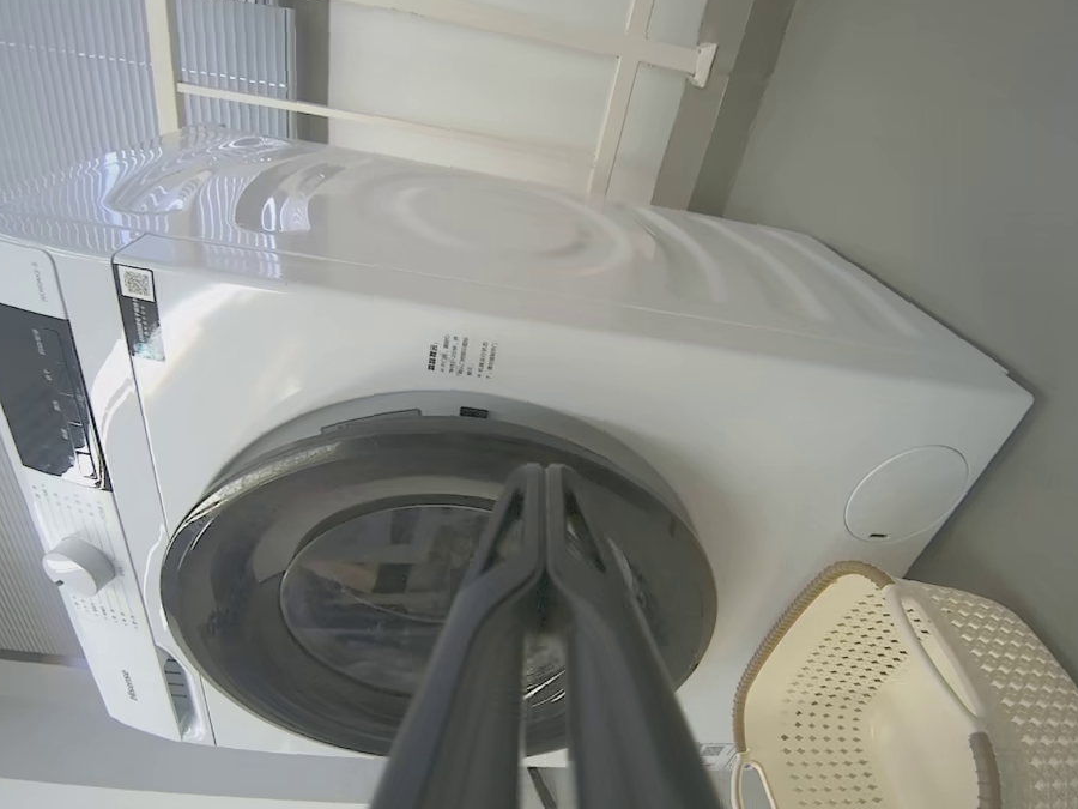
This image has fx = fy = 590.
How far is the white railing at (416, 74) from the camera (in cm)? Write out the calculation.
True size: about 96.7 cm
Edge pixels: (152, 74), (708, 74)
Apparent size = 708 - 152 = 556 px
Distance = focal length * true size / apparent size = 590 * 96.7 / 556 = 102.6 cm
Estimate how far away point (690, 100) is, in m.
1.08
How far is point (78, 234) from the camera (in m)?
0.38
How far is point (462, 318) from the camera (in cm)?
39.5
